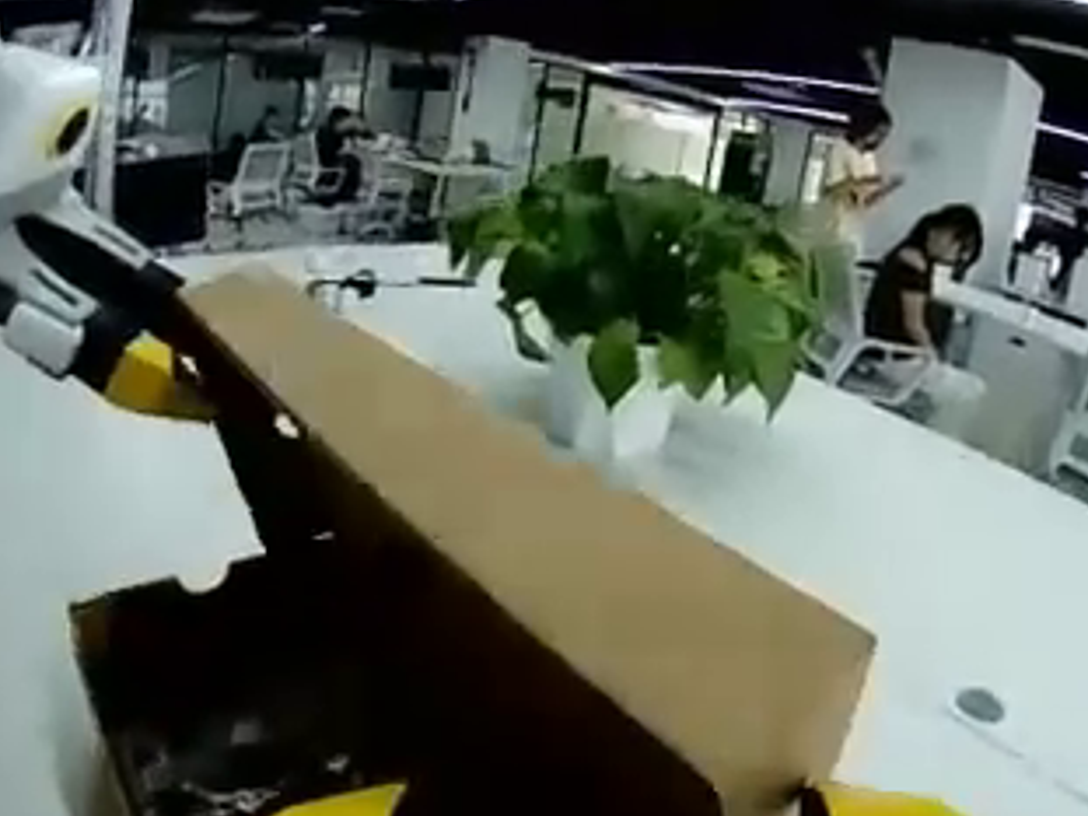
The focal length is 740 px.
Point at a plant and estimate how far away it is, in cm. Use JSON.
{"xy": [676, 271], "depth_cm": 63.6}
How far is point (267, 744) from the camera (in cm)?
31.1
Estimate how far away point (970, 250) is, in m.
2.571
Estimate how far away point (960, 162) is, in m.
4.673
